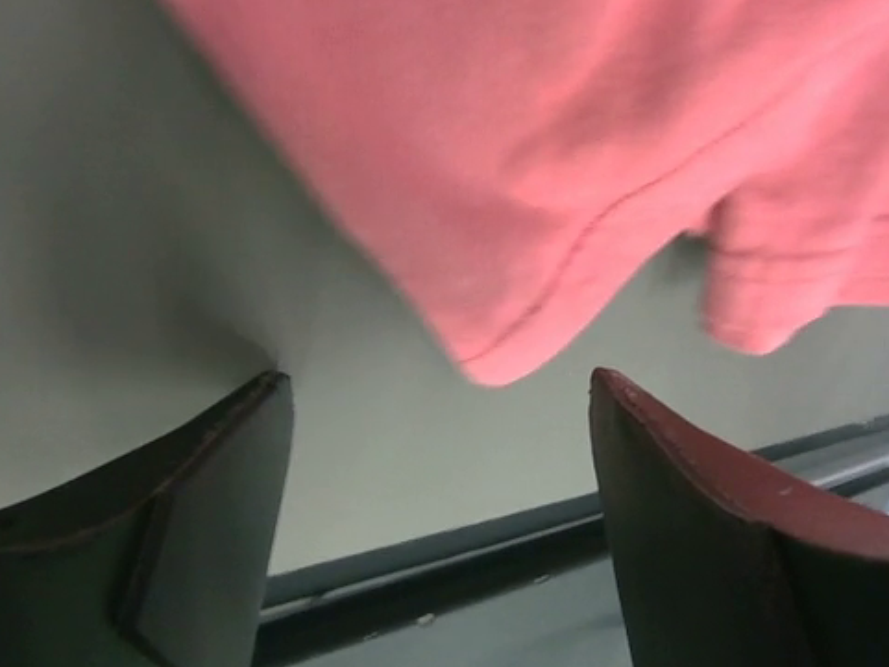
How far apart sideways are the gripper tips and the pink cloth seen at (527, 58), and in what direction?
16 millimeters right.
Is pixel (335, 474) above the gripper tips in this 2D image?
No.
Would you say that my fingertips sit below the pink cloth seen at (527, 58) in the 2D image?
Yes.
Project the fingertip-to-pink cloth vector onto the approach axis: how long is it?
35 millimeters.
